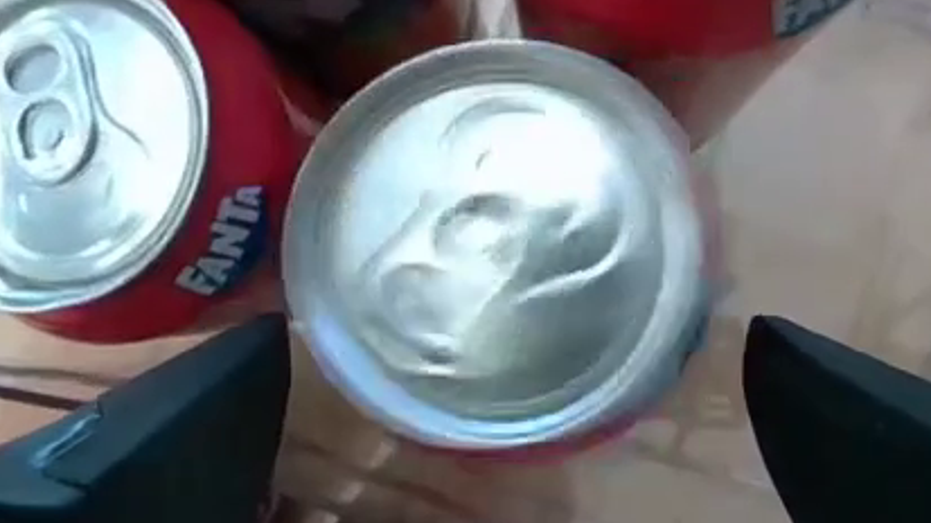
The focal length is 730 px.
For a two-finger grasp, how wide is the red can? In cm, please.
5.7 centimetres
For this image, determine the depth of the red can. In cm, please.
9.5 centimetres
